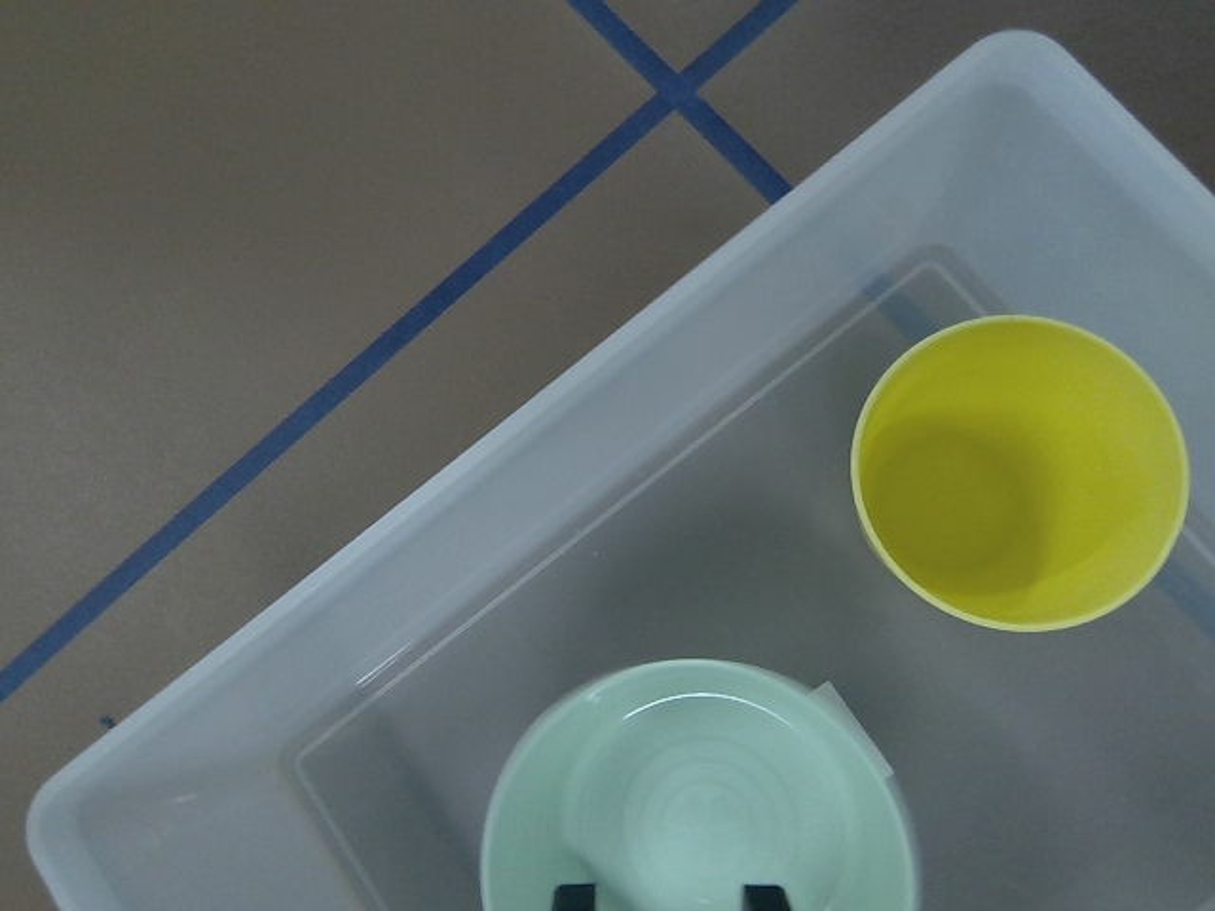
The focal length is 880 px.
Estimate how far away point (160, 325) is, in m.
0.350
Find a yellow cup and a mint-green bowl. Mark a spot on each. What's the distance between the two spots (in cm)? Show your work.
Yellow cup: pixel (1022, 469), depth ≈ 27.2 cm
Mint-green bowl: pixel (680, 782), depth ≈ 27.4 cm
Gap across the image ≈ 14.3 cm
Depth gap = 27.4 − 27.2 = 0.2 cm
Straight-line distance = √(gap across the image² + depth gap²) = √(14.3² + 0.2²) = 14.3 cm
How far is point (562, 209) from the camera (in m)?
0.333
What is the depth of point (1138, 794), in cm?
27.1
